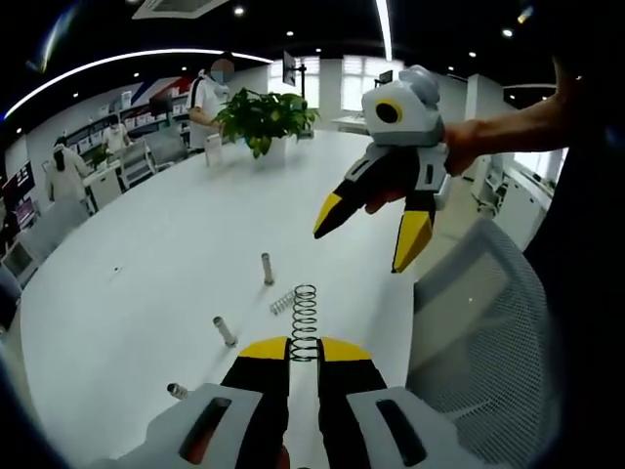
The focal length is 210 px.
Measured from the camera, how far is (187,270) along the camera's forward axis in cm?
33.6

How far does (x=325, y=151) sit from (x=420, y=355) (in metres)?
0.992

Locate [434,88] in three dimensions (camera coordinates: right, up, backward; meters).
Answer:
(0.119, 0.146, -0.124)

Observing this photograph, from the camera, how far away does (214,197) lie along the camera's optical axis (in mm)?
570

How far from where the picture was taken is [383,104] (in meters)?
0.147

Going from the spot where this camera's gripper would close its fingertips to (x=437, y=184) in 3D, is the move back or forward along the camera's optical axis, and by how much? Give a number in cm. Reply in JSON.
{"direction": "forward", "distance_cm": 2.6}

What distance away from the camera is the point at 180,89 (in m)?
3.648

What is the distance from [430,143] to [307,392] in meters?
0.289

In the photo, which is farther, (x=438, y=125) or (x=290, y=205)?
(x=290, y=205)

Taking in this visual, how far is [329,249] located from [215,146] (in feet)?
2.507

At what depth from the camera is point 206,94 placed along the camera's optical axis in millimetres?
1050

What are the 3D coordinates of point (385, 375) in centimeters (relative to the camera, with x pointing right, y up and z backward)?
(9.4, -15.9, -20.1)

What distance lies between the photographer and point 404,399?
49mm

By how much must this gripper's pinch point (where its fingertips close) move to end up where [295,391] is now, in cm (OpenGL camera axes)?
(-1.7, -10.8, -7.5)

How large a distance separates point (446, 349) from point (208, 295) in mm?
372

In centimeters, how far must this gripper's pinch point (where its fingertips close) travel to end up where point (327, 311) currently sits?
17.1

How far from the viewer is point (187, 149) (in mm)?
1832

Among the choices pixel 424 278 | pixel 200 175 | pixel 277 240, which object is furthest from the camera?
pixel 200 175

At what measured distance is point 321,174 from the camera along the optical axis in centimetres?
71.2

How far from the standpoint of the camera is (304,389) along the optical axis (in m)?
0.193

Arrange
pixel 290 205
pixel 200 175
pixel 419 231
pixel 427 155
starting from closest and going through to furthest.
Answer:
pixel 419 231 → pixel 427 155 → pixel 290 205 → pixel 200 175

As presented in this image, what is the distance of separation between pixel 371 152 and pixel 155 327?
0.383 meters

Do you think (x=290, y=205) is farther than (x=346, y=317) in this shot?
Yes

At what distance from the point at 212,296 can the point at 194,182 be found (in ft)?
1.942

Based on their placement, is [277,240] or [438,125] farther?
[277,240]

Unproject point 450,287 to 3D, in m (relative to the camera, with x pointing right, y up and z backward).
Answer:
(0.217, -0.066, -0.254)

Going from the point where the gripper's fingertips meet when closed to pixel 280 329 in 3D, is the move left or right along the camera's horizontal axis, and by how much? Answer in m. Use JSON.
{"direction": "left", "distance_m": 0.039}
